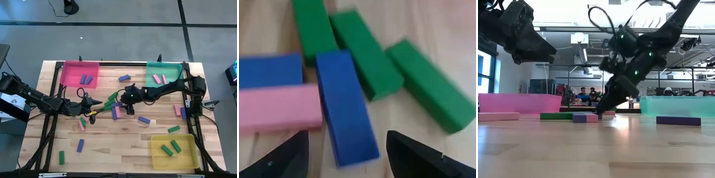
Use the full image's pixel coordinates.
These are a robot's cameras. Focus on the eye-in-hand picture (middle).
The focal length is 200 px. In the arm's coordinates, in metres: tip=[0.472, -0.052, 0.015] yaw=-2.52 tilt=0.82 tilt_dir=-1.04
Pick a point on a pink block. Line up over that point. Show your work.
Pink block: at (253, 110)
Where the gripper would land: (351, 141)
Gap right in the image ≈ -0.058 m
Gap up in the image ≈ 0.017 m
Image right, in the arm's axes = (cos(yaw), sin(yaw)) = (cos(-2.52), sin(-2.52)) = (-0.813, -0.582)
Image up, in the arm's axes = (-sin(yaw), cos(yaw)) = (0.582, -0.813)
Move = gap right · image right + gap up · image up = -0.058 · (-0.813, -0.582) + 0.017 · (0.582, -0.813) = (0.057, 0.020) m
New position = tip + move = (0.472, -0.052) + (0.057, 0.020) = (0.529, -0.032) m
Distance to move = √(0.057² + 0.020²) = 0.060 m
Lined up before moving (within 0.02 m)? 0.060 ≥ 0.02, so no
